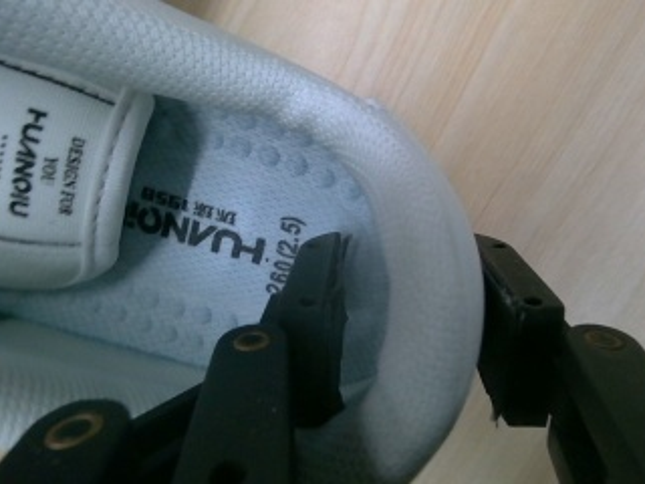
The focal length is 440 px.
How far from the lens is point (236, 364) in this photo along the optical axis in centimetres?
6.6

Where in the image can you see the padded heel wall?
(428, 212)

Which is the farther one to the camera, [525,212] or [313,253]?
[525,212]

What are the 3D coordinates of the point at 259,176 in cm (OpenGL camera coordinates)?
(-1.8, 1.9, -12.9)

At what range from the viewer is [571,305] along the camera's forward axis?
142 millimetres

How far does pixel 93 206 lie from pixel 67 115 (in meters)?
0.021

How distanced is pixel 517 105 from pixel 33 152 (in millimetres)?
134

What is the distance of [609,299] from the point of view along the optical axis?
14.0 centimetres

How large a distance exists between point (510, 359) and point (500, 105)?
0.095 m

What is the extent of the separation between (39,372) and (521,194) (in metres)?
0.145

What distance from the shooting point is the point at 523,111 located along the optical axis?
0.137m

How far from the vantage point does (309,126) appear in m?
0.098

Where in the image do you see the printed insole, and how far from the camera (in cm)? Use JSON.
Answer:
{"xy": [206, 232], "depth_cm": 13.3}

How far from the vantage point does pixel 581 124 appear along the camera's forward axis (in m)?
0.134

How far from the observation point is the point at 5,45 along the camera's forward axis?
11.3 cm

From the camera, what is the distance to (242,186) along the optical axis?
0.426 feet

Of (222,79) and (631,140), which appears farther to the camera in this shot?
(631,140)

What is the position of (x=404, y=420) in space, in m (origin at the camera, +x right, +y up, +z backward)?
(0.014, -0.030, -0.072)

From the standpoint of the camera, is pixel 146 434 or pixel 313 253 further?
pixel 313 253
